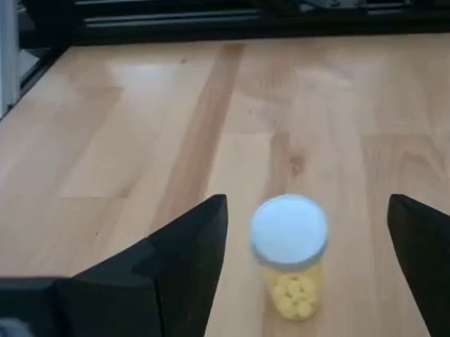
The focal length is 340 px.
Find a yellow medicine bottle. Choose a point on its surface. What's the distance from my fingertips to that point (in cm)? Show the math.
Where the fingertips would meet: pixel (307, 206), depth ≈ 10.9 cm
Yellow medicine bottle: pixel (289, 227), depth ≈ 11.1 cm
Forward = object depth - fingertip depth = 11.1 - 10.9 = 0.2 cm
Right of the fingertips ≈ -0.5 cm
Down from the fingertips ≈ 0.7 cm
Straight-line distance = sqrt(forward^2 + right^2 + down^2) = sqrt(0.2^2 + (-0.5)^2 + 0.7^2) = 0.9 cm
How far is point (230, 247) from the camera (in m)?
0.175
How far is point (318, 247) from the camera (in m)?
0.107
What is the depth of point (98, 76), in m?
0.301
